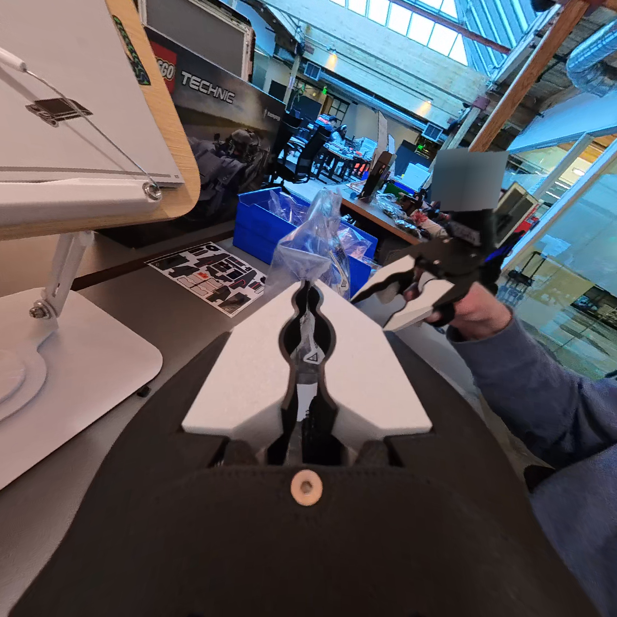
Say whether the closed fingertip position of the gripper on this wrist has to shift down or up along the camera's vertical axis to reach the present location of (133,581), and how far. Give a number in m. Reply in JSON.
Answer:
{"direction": "down", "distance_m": 0.056}

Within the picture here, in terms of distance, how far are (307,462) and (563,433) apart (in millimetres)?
383

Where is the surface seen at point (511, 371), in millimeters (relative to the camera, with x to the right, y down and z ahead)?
(292, 91, 373)

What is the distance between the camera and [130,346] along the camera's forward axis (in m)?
0.273

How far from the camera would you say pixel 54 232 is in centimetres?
14.6

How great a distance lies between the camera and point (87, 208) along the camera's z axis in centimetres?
14.4

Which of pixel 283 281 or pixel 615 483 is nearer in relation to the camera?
pixel 283 281

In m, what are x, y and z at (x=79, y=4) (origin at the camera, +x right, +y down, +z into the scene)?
(-0.147, -0.195, 0.166)

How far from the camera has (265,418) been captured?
67mm

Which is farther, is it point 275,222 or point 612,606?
point 275,222

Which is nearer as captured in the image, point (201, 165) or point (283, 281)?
point (283, 281)

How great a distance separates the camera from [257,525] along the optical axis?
0.146 ft

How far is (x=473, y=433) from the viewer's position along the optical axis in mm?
62

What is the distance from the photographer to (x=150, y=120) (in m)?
0.197

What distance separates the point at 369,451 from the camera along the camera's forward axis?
58mm

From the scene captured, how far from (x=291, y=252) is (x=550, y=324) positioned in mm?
5070

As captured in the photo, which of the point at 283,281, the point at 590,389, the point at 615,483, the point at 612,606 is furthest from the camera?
the point at 590,389

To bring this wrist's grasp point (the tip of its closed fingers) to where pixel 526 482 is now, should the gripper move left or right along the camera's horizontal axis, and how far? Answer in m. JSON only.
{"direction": "right", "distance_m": 0.314}

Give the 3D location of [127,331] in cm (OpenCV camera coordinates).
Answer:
(-20.0, 2.5, 28.5)

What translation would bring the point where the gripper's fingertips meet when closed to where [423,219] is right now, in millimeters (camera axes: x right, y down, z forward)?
(798, -603, 1651)

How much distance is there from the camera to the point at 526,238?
3.579m

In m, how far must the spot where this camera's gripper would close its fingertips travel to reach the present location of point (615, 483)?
0.423

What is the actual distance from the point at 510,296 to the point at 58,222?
4670 millimetres

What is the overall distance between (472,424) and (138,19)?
1.135 ft

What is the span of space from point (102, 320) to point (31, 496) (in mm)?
162

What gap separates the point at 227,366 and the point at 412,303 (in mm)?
267

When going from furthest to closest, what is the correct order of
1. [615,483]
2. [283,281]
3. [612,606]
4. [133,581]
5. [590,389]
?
[590,389]
[615,483]
[612,606]
[283,281]
[133,581]
